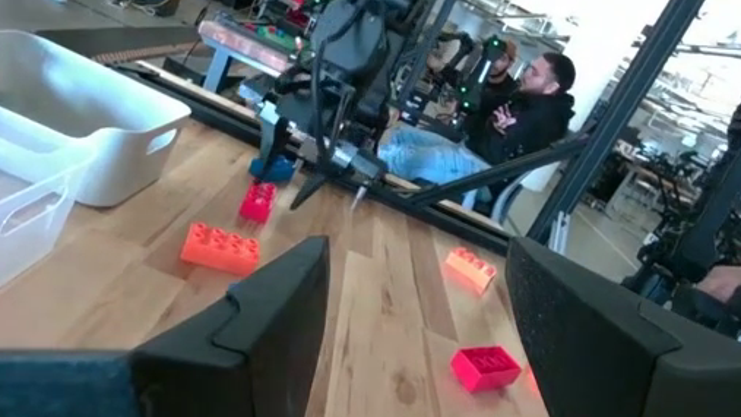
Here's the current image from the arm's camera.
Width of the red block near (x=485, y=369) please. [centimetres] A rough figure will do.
~4 centimetres
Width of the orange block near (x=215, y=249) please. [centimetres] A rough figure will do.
~3 centimetres
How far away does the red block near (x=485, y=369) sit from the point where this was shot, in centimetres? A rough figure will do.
~43 centimetres
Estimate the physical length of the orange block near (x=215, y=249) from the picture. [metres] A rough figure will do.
~0.06 metres
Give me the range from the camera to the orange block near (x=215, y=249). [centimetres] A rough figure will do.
~41 centimetres
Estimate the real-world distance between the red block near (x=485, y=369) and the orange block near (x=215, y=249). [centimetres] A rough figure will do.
~26 centimetres
